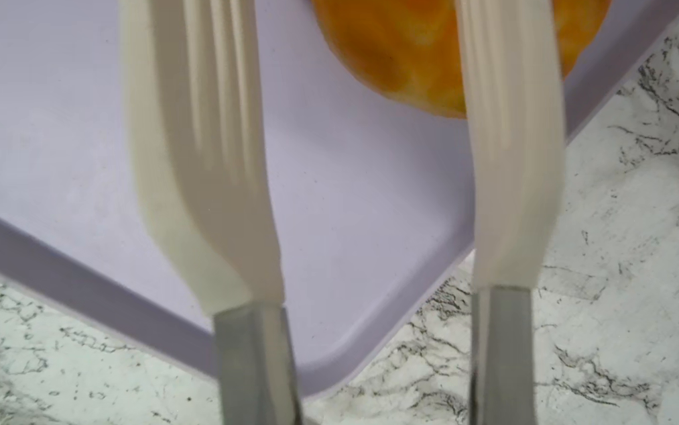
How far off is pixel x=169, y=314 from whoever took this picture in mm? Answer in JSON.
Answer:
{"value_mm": 177}
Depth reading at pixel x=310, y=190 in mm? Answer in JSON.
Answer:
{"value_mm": 165}
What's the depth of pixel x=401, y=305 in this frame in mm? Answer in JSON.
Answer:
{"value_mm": 182}
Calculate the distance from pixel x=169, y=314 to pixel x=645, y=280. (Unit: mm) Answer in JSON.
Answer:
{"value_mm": 220}
